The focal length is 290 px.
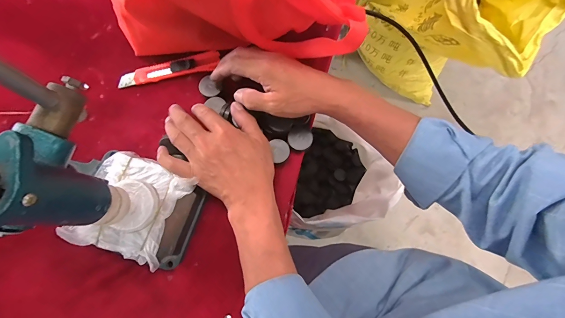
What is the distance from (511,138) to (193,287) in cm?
126.2

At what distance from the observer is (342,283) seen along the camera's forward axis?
44.5 cm

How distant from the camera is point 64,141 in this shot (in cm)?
22.0

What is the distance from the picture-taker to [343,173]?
2.445 ft

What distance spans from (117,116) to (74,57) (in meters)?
0.12

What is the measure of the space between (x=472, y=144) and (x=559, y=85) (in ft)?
4.24

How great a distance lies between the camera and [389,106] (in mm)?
342

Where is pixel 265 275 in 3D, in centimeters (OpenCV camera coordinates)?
(-1.7, 11.7, 28.9)

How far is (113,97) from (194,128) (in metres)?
0.17

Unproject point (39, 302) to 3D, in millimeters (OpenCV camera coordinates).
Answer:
(-298, 176, 354)

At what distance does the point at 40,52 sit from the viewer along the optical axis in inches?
17.02

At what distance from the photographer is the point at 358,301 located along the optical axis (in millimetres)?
434

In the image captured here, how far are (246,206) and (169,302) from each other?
15.4 centimetres

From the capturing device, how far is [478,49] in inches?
24.88

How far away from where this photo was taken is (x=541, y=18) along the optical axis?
65.5 centimetres

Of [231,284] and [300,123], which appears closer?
[231,284]

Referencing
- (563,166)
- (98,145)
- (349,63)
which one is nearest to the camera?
(563,166)

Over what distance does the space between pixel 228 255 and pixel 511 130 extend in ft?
4.05

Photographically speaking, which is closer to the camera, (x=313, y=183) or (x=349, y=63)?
(x=313, y=183)

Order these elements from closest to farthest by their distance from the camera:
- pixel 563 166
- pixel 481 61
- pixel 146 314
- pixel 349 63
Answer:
pixel 563 166
pixel 146 314
pixel 481 61
pixel 349 63

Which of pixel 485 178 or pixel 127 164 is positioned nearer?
pixel 485 178

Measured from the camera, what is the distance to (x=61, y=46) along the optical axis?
0.43 metres

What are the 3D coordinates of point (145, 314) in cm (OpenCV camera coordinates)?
(-16.4, 18.5, 34.5)
